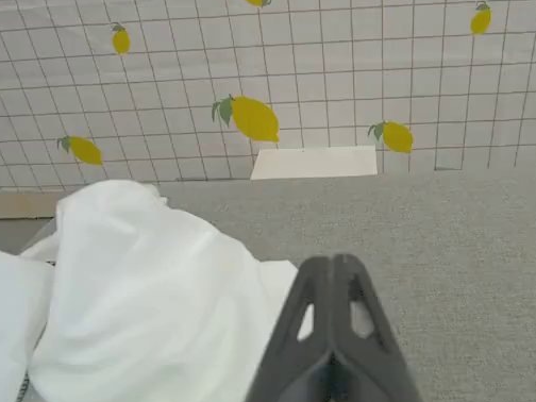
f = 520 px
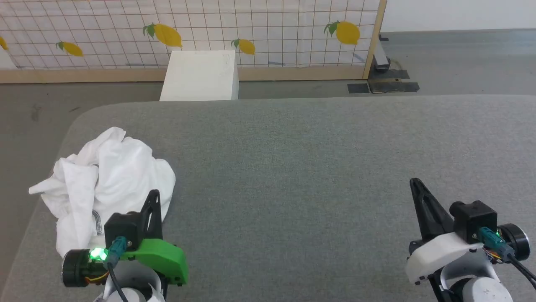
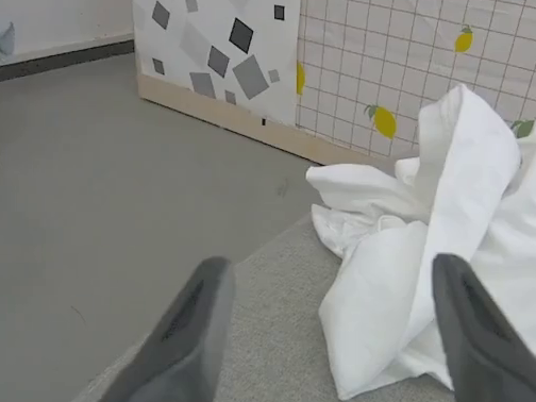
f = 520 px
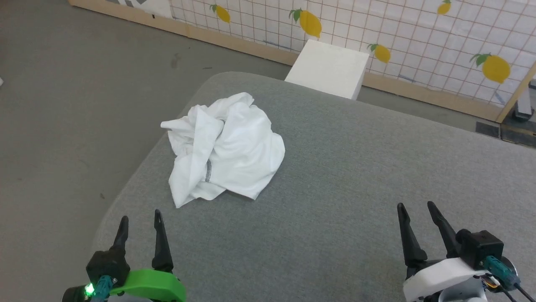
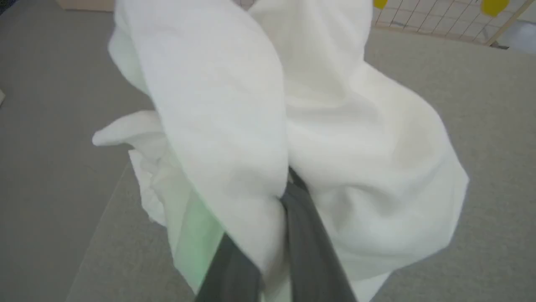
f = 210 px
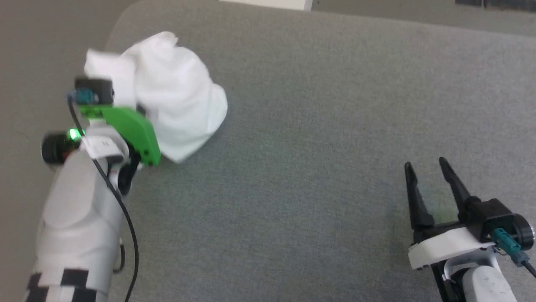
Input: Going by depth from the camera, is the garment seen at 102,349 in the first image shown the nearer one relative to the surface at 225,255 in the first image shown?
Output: yes
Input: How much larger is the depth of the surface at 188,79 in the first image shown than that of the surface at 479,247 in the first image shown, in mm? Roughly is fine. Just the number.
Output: 608
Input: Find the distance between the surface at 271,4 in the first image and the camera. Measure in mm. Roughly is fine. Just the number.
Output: 856
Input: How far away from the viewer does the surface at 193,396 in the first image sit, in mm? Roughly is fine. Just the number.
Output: 212
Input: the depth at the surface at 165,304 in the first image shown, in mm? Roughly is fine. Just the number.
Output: 232
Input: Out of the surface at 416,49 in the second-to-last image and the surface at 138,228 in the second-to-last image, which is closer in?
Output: surface at 138,228 in the second-to-last image
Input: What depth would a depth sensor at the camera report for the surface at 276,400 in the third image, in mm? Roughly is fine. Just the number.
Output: 256
